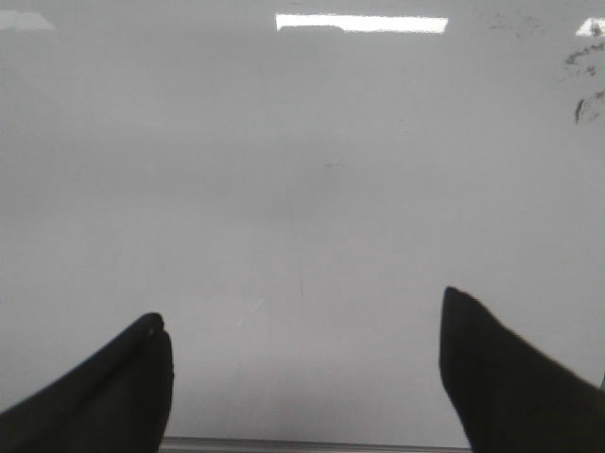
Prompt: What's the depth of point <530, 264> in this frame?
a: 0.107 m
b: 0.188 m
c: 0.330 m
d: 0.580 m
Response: c

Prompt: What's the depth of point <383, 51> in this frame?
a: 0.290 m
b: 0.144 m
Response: a

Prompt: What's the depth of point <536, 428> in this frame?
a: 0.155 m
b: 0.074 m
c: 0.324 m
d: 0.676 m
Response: b

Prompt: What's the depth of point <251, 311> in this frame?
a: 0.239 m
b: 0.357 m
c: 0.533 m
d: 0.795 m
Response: b

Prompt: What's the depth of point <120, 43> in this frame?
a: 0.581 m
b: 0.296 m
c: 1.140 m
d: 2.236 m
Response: b

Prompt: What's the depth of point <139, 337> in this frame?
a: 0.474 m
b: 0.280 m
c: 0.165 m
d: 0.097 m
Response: d

